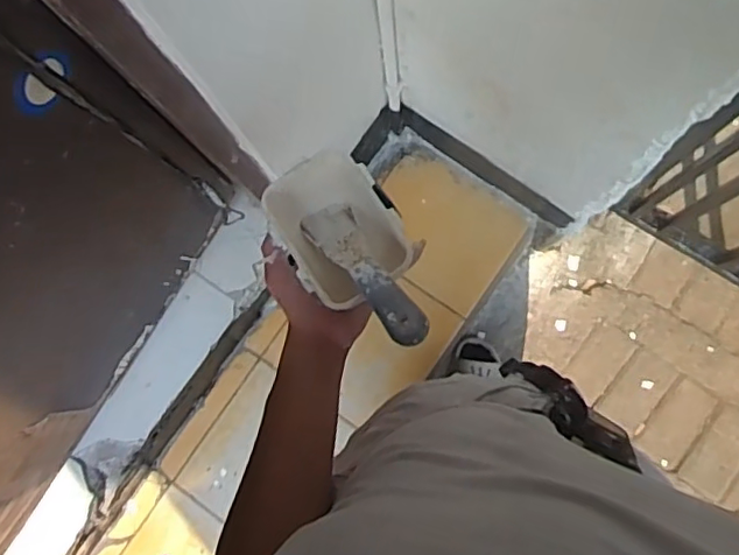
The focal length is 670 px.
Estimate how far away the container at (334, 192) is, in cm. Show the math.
Edge pixels: (282, 174), (363, 300)
Actual size across the line of sight ~ 14.0 cm
Apparent size = sqrt((363 - 282)**2 + (300 - 174)**2) = 150 px
Distance from the camera = focal length * actual size / apparent size = 670 * 14.0 / 150 = 62.5 cm
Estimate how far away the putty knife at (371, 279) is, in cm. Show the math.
Edge pixels: (318, 211), (425, 337)
Actual size across the line of sight ~ 14.9 cm
Apparent size = sqrt((425 - 318)**2 + (337 - 211)**2) = 165 px
Distance from the camera = focal length * actual size / apparent size = 670 * 14.9 / 165 = 60.5 cm
